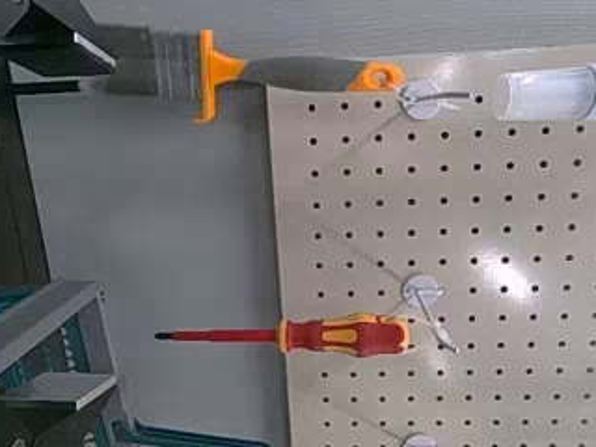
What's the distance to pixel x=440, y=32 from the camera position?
Pixel x=440, y=32 is at a depth of 14.2 inches.
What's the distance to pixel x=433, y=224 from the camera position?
Pixel x=433, y=224 is at a depth of 14.4 inches.
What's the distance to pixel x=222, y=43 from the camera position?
Pixel x=222, y=43 is at a depth of 15.0 inches.
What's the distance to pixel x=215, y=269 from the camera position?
Pixel x=215, y=269 is at a depth of 16.8 inches.
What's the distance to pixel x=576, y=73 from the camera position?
Pixel x=576, y=73 is at a depth of 9.6 inches.
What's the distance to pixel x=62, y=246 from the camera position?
Pixel x=62, y=246 is at a depth of 17.4 inches.
